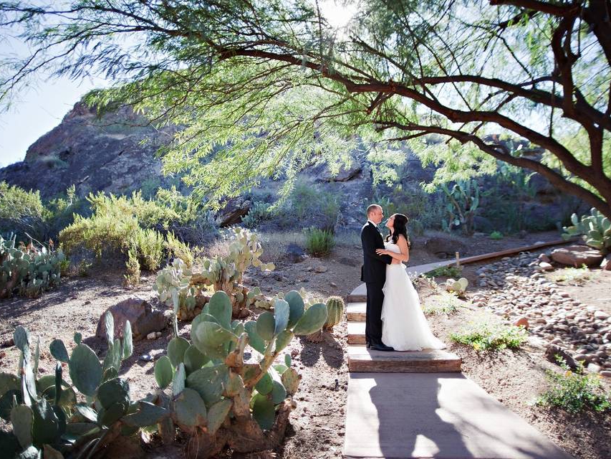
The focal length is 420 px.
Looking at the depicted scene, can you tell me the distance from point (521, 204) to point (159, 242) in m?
15.4

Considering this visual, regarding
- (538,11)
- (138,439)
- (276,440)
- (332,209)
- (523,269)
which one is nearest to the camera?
(138,439)

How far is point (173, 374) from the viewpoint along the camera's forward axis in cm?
250

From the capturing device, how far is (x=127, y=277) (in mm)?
7499

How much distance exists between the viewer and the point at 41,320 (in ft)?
17.7

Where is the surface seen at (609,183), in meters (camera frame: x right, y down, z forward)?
(3.54, -0.54, 4.88)

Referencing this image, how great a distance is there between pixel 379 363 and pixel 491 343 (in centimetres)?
124

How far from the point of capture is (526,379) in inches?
153

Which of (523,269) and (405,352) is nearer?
(405,352)

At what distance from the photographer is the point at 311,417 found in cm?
337

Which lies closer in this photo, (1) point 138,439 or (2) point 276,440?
(1) point 138,439

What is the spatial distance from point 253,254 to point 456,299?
128 inches

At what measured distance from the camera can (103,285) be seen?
7.39m

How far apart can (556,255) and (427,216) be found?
7.37 meters

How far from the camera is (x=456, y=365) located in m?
4.42

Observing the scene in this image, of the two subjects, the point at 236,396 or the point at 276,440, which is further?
the point at 276,440

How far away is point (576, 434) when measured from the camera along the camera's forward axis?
301 centimetres

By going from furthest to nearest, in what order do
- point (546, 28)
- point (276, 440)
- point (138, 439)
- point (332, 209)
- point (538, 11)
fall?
point (332, 209), point (546, 28), point (538, 11), point (276, 440), point (138, 439)

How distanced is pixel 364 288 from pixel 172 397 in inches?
255

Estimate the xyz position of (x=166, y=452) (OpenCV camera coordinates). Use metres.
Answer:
(-0.74, 1.19, 2.29)

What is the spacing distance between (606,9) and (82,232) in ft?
30.7

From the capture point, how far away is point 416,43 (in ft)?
13.5

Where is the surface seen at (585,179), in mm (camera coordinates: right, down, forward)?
(3354, -596, 5022)
